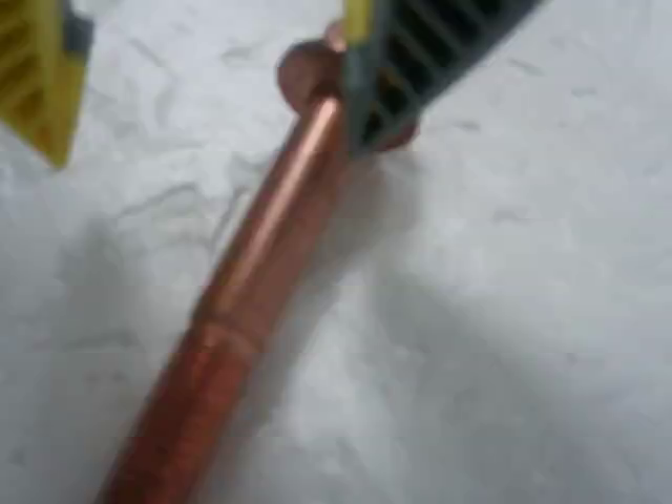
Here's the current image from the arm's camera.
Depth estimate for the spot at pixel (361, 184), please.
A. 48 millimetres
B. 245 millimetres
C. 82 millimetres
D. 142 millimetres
D. 142 millimetres
